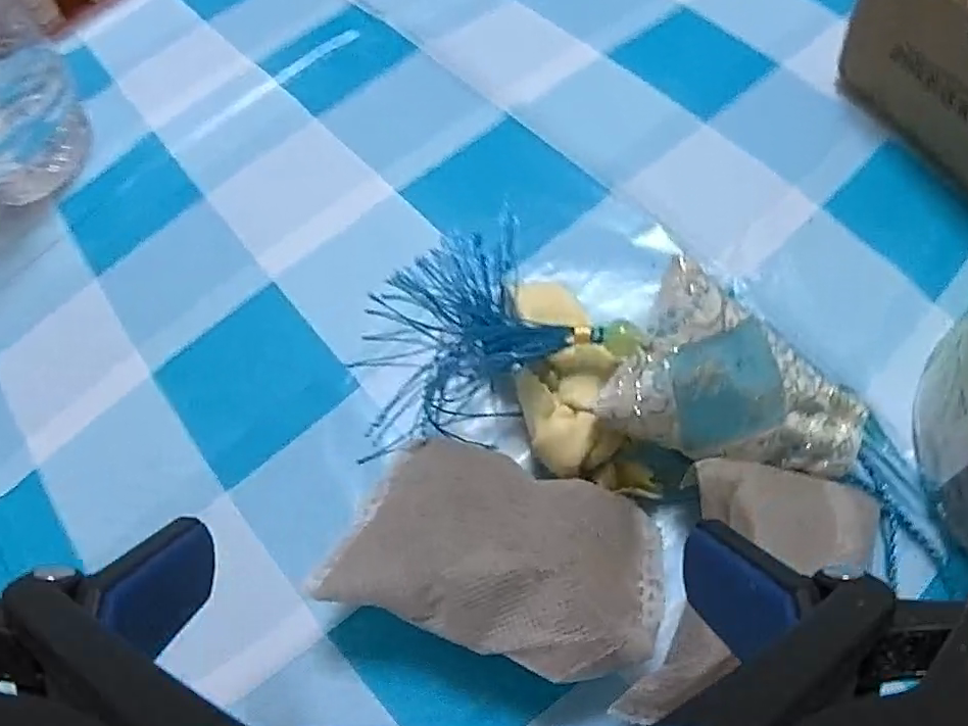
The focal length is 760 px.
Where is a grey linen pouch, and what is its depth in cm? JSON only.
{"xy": [489, 557], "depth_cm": 17.8}
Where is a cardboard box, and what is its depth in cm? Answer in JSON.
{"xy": [955, 8], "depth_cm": 20.4}
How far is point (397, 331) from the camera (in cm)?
25.5
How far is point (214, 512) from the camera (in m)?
0.233
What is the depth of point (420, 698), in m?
0.198
